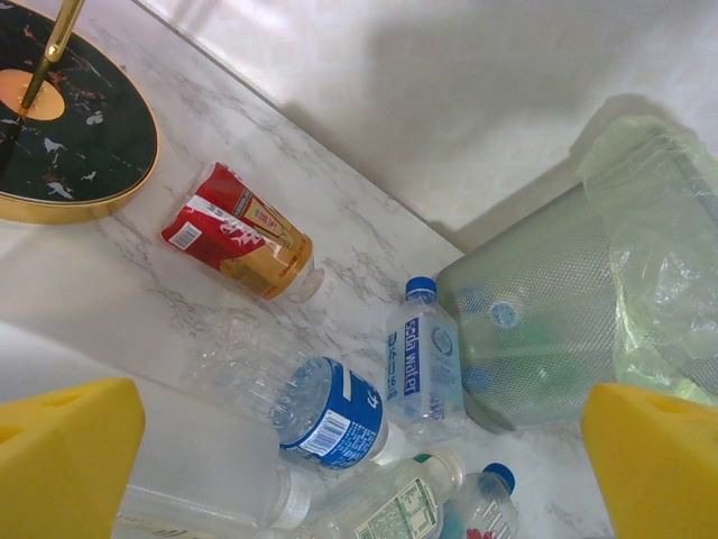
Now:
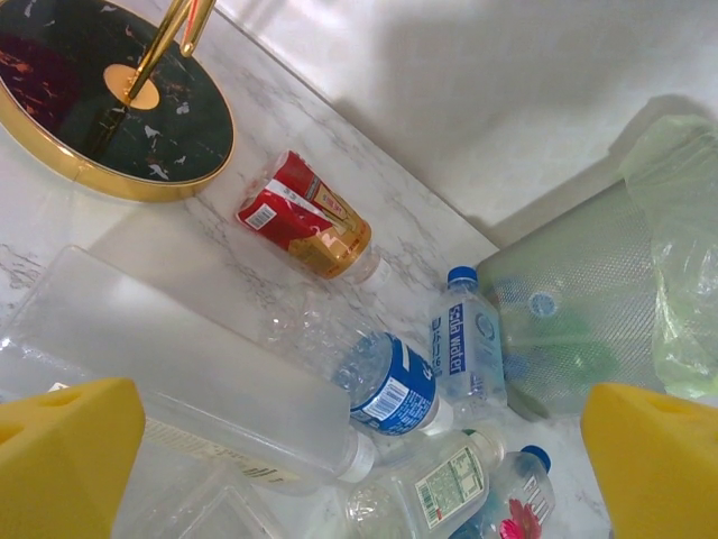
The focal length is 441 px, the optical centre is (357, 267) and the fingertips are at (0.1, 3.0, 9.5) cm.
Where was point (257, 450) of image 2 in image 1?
[162, 513]
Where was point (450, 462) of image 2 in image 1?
[397, 498]
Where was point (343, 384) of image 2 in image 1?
[275, 420]
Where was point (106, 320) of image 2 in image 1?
out of view
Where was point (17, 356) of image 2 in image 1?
out of view
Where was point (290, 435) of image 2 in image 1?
[205, 490]
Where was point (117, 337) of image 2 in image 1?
out of view
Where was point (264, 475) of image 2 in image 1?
[175, 535]
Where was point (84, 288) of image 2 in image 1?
out of view
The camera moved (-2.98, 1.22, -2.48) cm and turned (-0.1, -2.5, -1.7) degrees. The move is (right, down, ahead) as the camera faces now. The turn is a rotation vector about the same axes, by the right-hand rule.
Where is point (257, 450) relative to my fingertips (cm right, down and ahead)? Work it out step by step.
Match in image 1: (162, 513)
Lens distortion: small
Corrected for the turn = (162, 513) rotated by (0.1, 2.5, 1.7) degrees = (178, 502)
Shift in x = 178 − 257 = -79 px
Pixels from centre = 178 − 357 = -179 px
Depth = (focal length × move right − pixels from centre × move ahead) ÷ shift = (441 × (-2.98) − (-179) × (-2.48)) ÷ (-79) = (-1314.18 − 443.92) ÷ (-79) = -1758.1 ÷ (-79) = 22.3 cm
Right of the camera = (x − centre x) × depth ÷ focal length = (257 − 357) × 22.3 ÷ 441 = -5.1 cm
Down from the camera = (y − centre y) × depth ÷ focal length = (450 − 267) × 22.3 ÷ 441 = 9.3 cm
From the fingertips = (right, down, depth) − fingertips = (-5.1, 9.3, 22.3) − (0.1, 3.0, 9.5) = (-5.2, 6.3, 12.8) cm
Between the fingers? no
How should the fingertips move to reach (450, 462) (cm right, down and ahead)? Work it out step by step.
Match in image 1: (397, 498)
Lens distortion: small
Corrected for the turn = (397, 498) rotated by (0.1, 2.5, 1.7) degrees = (410, 499)
Shift in x = 410 − 450 = -40 px
Pixels from centre = 410 − 357 = 53 px
Depth = (focal length × move right − pixels from centre × move ahead) ÷ shift = (441 × (-2.98) − 53 × (-2.48)) ÷ (-40) = (-1314.18 − (-131.44)) ÷ (-40) = -1182.74 ÷ (-40) = 29.6 cm
Right of the camera = (x − centre x) × depth ÷ focal length = (450 − 357) × 29.6 ÷ 441 = 6.2 cm
Down from the camera = (y − centre y) × depth ÷ focal length = (462 − 267) × 29.6 ÷ 441 = 13.1 cm
From the fingertips = (right, down, depth) − fingertips = (6.2, 13.1, 29.6) − (0.1, 3.0, 9.5) = (6.1, 10.1, 20.1) cm
Between the fingers? no
